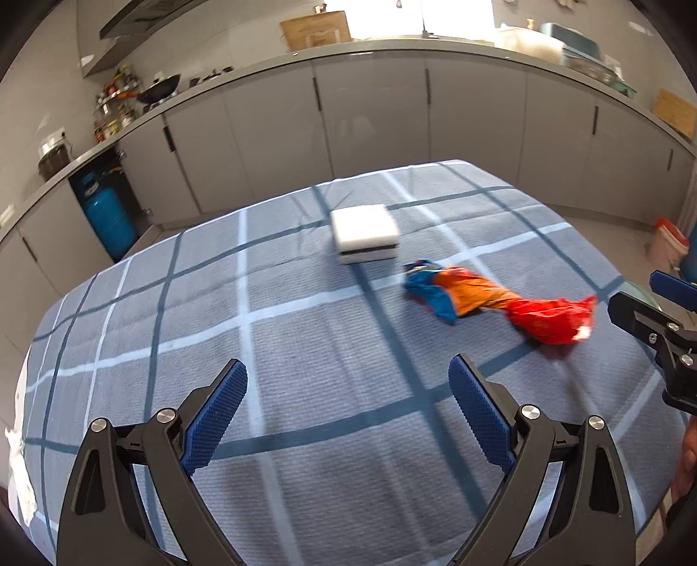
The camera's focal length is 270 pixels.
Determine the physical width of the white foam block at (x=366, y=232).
About 5.7 centimetres.
